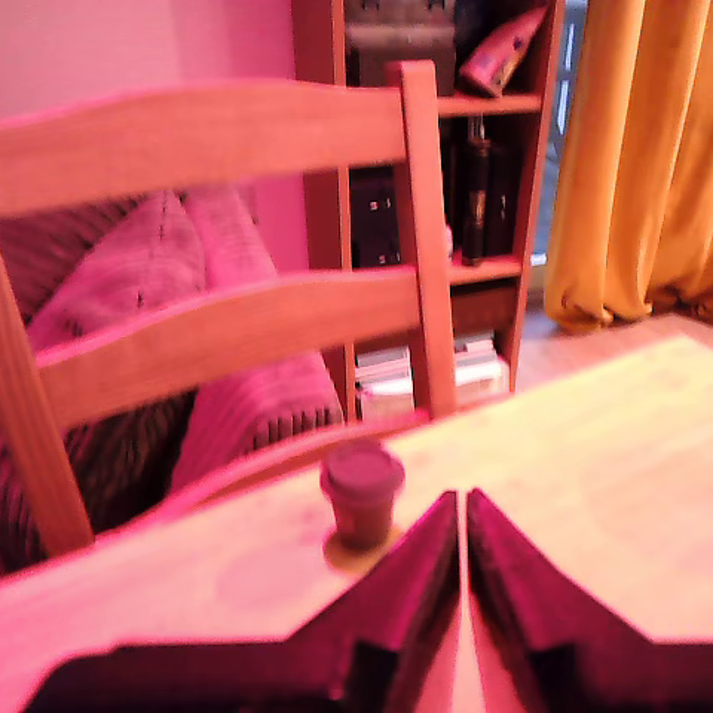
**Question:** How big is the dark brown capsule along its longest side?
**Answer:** Best guess, 4.6 centimetres.

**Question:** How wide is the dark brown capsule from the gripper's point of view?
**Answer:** 3.1 centimetres, roughly.

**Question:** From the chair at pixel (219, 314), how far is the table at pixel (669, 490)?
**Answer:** 30.6 centimetres or so.

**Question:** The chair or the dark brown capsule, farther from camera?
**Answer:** The chair is the more distant one.

